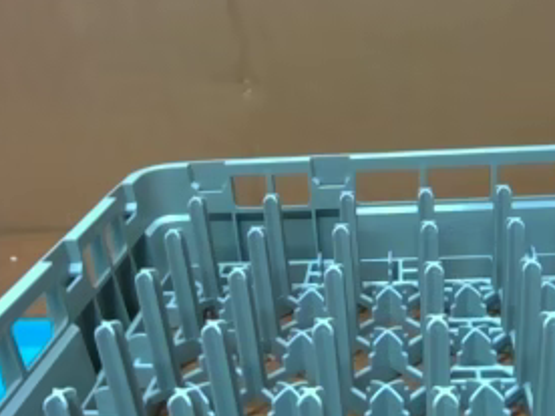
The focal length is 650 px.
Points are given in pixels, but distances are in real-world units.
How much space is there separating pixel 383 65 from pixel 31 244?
0.383 metres

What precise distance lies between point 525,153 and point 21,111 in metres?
0.457

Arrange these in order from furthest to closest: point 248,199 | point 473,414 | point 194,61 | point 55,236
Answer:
point 55,236, point 194,61, point 248,199, point 473,414

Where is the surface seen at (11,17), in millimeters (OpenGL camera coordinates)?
(-231, 166, -609)

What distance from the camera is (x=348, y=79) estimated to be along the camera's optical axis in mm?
577

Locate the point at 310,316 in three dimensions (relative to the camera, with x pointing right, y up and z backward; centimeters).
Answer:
(2.3, -7.4, -44.2)

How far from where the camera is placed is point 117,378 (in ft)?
1.091

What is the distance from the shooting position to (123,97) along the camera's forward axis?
619mm

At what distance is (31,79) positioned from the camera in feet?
2.060

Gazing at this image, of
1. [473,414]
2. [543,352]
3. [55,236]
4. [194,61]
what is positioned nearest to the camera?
[543,352]

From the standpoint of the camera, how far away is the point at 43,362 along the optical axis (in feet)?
1.164

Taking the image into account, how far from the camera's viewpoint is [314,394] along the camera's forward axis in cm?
24.9

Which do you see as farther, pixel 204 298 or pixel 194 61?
pixel 194 61

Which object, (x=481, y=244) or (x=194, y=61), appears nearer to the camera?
(x=481, y=244)

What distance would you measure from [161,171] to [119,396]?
0.212 m

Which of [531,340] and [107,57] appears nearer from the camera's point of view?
[531,340]

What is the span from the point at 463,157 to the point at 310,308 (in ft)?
0.506

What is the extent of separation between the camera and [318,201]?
1.625ft

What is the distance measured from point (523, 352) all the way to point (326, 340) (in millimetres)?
129

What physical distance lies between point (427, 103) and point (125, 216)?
275mm

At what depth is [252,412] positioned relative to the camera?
375 mm

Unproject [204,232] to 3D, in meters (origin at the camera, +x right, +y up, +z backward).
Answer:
(-0.056, -0.019, -0.519)

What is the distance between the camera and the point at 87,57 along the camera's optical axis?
0.611 metres
